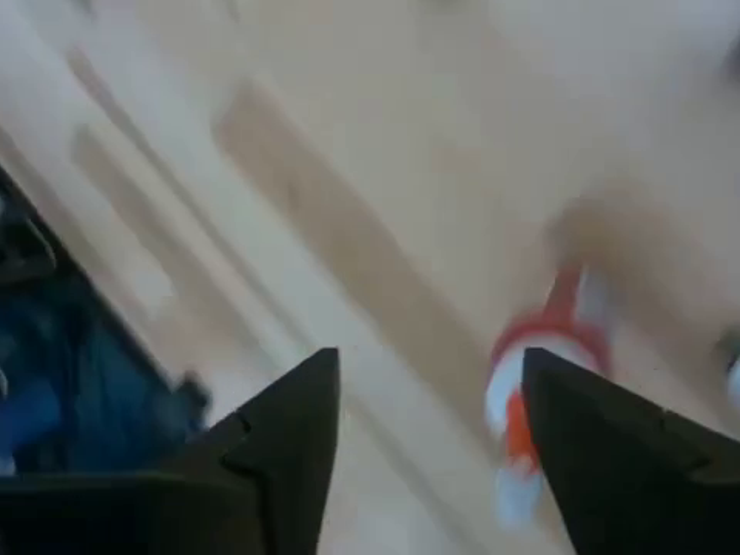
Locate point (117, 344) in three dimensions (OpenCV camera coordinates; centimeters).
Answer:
(-16.6, 4.4, 33.3)

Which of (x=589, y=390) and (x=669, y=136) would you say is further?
(x=669, y=136)

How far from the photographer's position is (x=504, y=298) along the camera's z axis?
0.219 metres

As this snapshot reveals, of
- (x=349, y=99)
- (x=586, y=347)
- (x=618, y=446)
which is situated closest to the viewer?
(x=618, y=446)

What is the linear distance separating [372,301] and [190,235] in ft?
0.383

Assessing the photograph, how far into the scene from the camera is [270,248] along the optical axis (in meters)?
0.267

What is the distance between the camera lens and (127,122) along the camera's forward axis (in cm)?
28.8

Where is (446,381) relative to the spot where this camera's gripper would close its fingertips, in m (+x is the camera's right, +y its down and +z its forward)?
(0.024, 0.031, 0.133)

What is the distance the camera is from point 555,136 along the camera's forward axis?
0.641 ft

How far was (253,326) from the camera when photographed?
284 millimetres

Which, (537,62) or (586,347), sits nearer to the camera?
(586,347)

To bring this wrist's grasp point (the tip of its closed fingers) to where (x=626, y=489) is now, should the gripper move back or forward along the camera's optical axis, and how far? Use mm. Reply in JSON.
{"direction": "back", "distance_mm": 41}

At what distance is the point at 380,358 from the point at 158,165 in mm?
166

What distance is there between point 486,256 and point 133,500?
0.646 ft

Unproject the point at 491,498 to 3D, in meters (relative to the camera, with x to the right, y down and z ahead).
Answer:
(0.060, 0.110, 0.246)

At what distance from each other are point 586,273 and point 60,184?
317mm

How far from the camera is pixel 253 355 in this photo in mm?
289

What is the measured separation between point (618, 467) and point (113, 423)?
0.360 metres

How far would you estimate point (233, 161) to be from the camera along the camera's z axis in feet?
0.865

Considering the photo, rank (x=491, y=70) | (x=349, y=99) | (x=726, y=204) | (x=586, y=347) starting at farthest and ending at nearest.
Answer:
1. (x=349, y=99)
2. (x=491, y=70)
3. (x=726, y=204)
4. (x=586, y=347)

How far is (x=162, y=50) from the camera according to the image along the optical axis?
26.6 cm

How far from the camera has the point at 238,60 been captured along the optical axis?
0.816 feet

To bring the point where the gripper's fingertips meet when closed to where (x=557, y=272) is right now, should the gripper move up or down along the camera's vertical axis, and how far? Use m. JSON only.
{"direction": "up", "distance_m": 0.021}

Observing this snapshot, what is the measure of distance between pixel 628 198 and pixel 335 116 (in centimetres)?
13.1

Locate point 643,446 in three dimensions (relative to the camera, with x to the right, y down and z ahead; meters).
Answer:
(0.035, 0.022, 0.063)

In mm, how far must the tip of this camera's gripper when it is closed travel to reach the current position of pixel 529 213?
120

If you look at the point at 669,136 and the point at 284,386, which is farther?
the point at 669,136
